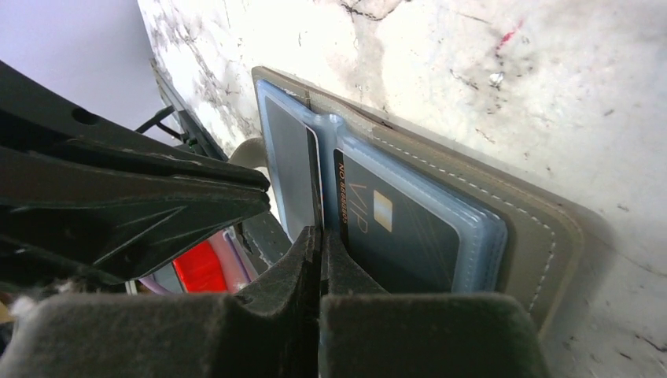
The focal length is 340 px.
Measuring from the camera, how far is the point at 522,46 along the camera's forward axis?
63 mm

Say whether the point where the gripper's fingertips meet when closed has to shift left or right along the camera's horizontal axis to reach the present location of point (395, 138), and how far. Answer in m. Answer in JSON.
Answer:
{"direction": "right", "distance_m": 0.022}

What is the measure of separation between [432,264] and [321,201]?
0.197 ft

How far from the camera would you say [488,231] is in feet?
0.232

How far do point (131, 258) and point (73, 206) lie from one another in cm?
5.2

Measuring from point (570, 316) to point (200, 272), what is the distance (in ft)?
2.393

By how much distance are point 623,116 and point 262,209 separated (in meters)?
0.138

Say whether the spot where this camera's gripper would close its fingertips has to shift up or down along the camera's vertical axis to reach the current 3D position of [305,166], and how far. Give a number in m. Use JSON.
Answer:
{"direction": "up", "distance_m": 0.029}

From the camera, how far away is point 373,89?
0.341 ft

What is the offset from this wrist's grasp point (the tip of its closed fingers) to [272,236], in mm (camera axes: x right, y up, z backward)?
(-45, -17, -123)

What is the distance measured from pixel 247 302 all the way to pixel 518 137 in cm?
6.5

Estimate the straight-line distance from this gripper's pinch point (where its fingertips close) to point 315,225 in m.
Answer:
0.005

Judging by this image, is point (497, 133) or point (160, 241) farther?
point (160, 241)

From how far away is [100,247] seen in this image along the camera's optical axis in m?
0.149

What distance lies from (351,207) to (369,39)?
0.053 m

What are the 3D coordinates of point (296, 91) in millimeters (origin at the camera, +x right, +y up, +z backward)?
(-16, 41, -140)

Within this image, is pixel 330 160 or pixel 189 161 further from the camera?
pixel 189 161

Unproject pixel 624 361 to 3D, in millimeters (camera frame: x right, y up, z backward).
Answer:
(57, -33, -66)

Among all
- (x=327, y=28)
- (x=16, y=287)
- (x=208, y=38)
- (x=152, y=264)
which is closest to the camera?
(x=327, y=28)

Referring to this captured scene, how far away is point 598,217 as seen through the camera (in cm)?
6.2

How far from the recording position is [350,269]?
95 mm

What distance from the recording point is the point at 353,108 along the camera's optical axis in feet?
0.380

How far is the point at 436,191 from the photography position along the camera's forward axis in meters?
0.080

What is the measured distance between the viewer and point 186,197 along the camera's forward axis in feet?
0.468

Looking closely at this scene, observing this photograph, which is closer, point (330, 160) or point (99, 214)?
point (330, 160)

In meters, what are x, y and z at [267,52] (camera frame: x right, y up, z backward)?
(-0.032, 0.065, -0.161)

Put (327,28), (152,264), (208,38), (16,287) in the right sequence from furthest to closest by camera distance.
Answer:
(208,38)
(152,264)
(16,287)
(327,28)
